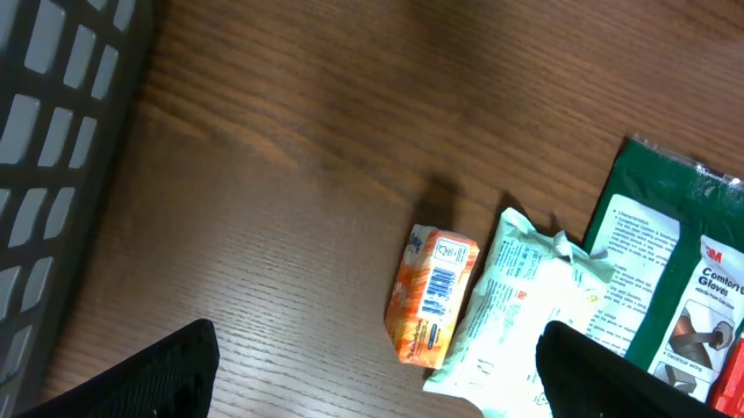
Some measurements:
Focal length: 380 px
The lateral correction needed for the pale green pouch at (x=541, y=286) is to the right.
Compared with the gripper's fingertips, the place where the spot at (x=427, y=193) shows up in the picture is higher.
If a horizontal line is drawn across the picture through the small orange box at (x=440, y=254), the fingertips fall below it.
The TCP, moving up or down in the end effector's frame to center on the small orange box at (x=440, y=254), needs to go 39 millimetres down.
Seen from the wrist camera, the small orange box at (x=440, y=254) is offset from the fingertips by 35 millimetres to the right.
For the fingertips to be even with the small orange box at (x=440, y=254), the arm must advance 101 millimetres.
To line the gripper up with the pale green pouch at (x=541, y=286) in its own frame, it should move 104 millimetres to the right and 74 millimetres down.
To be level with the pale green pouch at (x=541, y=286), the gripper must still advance 118 millimetres.
